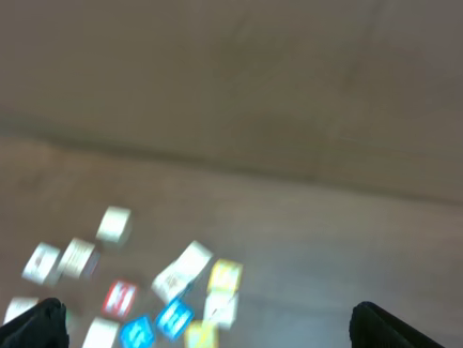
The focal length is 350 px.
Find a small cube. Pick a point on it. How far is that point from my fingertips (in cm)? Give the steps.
Where the fingertips would meet: pixel (216, 318), depth ≈ 9.5 cm
Small cube: pixel (103, 332), depth ≈ 36.6 cm
Forward = object depth - fingertip depth = 36.6 - 9.5 = 27.1 cm
Right of the fingertips ≈ -12.1 cm
Down from the fingertips ≈ 11.5 cm
Straight-line distance = √(forward² + right² + down²) = √(27.1² + (-12.1)² + 11.5²) = 31.8 cm
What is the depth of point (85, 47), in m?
0.356
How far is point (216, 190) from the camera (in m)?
0.469
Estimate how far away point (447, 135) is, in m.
0.343
